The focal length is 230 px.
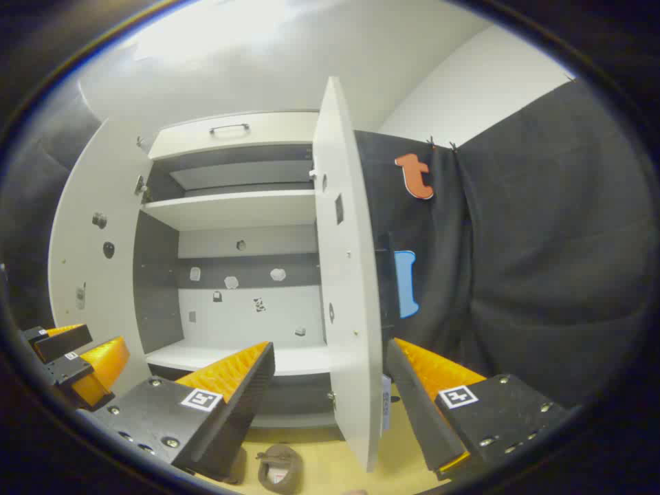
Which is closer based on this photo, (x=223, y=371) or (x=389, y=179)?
(x=223, y=371)

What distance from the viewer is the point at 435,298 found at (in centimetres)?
85.3

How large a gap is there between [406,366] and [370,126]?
2481mm

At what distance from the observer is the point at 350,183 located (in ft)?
0.72

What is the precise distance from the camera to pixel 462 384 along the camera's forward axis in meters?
0.07

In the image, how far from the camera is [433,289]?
2.820 ft

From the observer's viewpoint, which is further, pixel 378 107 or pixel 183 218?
pixel 378 107

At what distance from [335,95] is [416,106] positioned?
1691mm

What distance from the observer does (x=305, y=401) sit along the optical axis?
1.597ft

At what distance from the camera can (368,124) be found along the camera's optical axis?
1971mm

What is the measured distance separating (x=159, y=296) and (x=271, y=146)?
57.2 centimetres

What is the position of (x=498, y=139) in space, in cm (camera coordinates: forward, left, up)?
(72.1, -82.4, 61.3)

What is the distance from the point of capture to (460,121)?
0.97 m

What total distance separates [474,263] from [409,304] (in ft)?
1.35

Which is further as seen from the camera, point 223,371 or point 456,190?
point 456,190

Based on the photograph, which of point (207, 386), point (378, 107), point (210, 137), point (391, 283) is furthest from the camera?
point (378, 107)

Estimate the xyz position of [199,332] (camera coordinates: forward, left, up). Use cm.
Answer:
(59.3, 43.8, -32.0)

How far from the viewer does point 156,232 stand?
499 millimetres

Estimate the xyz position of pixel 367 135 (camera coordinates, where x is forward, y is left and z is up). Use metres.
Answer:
(0.950, -0.185, 0.629)

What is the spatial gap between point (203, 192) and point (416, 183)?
893 millimetres

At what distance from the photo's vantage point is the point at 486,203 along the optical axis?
0.84 meters

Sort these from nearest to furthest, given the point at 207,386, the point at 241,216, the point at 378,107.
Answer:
the point at 207,386 → the point at 241,216 → the point at 378,107

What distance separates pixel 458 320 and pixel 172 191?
131.5 cm
